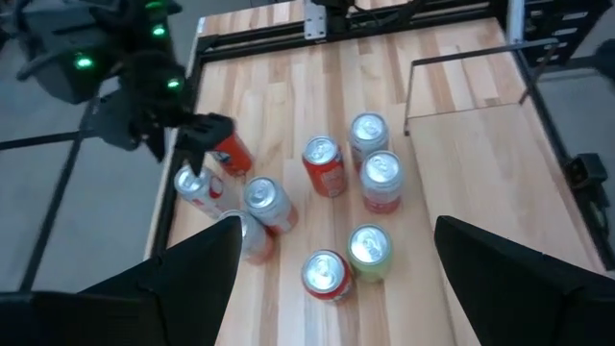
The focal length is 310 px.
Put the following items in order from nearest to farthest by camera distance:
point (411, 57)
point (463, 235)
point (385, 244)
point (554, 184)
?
point (463, 235), point (385, 244), point (554, 184), point (411, 57)

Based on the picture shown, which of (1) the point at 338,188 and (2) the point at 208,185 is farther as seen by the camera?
(1) the point at 338,188

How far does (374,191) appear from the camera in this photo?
471mm

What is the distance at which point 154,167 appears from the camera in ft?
5.670

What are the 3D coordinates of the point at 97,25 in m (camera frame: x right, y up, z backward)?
(-0.197, 0.139, -0.284)

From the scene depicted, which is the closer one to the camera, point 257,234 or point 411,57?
point 257,234

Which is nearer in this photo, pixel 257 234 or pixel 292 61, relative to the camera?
pixel 257 234

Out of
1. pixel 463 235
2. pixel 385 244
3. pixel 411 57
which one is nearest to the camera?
pixel 463 235

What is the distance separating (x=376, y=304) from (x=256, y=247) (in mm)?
206

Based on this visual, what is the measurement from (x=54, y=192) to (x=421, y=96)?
2070 millimetres

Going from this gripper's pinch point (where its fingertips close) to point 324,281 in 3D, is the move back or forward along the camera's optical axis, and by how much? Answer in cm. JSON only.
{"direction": "forward", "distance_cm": 28.4}

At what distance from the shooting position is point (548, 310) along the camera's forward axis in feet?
0.204

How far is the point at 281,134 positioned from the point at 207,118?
0.313 m

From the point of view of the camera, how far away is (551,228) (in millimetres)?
445

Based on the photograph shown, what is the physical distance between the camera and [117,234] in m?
1.563

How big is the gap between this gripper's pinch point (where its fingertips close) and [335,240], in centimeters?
44.3

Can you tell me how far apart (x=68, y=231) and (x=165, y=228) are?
1448mm

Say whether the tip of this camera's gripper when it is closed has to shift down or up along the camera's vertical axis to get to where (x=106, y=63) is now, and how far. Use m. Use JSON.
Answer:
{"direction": "up", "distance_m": 0.126}

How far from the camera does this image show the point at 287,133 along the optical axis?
68.0 centimetres

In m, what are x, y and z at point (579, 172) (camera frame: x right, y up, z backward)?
(0.426, 0.006, -0.486)

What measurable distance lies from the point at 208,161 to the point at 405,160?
0.414 m

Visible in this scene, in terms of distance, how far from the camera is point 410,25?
762mm

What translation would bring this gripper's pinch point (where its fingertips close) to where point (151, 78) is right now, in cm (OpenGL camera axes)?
(-18.4, 12.6, -22.7)

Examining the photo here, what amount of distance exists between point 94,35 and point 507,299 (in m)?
0.359

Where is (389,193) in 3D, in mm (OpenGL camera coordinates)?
(120, -26, -472)

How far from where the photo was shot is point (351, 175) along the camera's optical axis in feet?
1.966

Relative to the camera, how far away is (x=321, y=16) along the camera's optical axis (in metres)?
0.805
